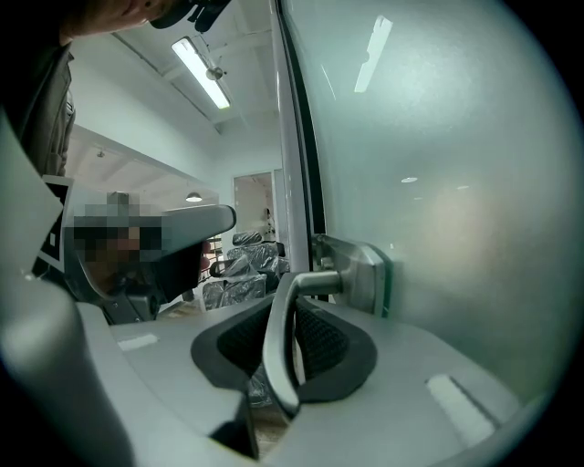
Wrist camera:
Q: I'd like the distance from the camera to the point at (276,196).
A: ~3.10 metres.
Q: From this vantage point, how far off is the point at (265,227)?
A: ~3.31 metres.
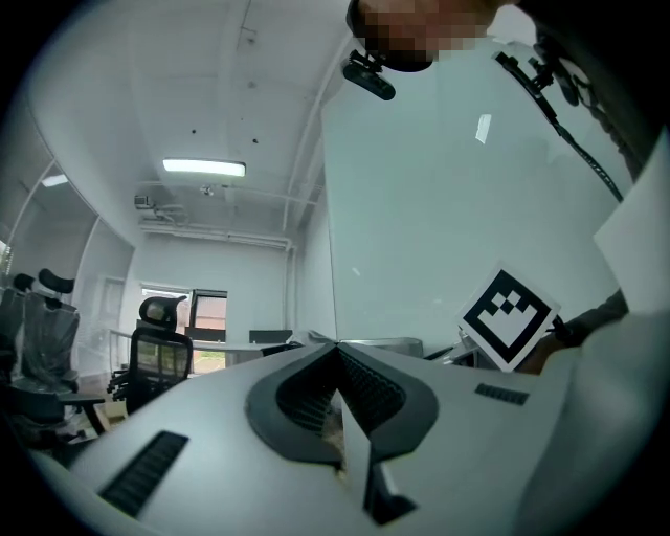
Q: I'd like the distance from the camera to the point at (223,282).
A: ~2.86 metres.
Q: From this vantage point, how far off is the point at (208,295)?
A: ~2.71 metres.
